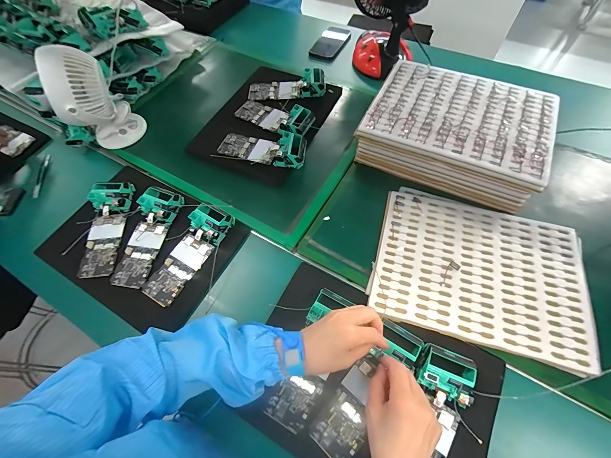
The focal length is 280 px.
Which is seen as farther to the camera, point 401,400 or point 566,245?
point 566,245

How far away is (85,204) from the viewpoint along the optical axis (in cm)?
57.2

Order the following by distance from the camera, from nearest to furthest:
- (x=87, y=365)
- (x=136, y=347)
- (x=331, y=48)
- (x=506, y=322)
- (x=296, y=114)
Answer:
(x=87, y=365)
(x=136, y=347)
(x=506, y=322)
(x=296, y=114)
(x=331, y=48)

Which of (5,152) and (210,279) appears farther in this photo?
(5,152)

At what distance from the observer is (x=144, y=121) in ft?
2.25

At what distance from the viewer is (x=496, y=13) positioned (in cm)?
104.4

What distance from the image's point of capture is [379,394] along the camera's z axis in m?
0.35

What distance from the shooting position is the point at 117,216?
0.56 meters

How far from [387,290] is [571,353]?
10.27 inches

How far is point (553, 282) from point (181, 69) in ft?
3.11

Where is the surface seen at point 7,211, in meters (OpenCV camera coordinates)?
(-0.624, -0.038, 0.586)

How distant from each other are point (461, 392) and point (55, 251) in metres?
0.74

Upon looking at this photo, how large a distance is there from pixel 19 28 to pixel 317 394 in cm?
91.9

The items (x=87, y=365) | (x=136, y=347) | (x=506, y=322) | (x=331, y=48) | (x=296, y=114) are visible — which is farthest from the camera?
(x=331, y=48)

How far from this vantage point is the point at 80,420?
0.839ft

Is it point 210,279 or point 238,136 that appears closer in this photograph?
point 210,279

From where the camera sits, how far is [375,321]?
38.4cm

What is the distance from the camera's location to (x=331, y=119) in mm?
672

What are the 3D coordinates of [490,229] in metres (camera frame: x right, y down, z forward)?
(0.328, 0.000, 0.497)

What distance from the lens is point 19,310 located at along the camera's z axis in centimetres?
70.6

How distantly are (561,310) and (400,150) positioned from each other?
1.169ft

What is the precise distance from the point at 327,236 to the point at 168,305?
0.30 meters

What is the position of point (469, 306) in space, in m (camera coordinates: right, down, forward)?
(0.253, 0.120, 0.433)
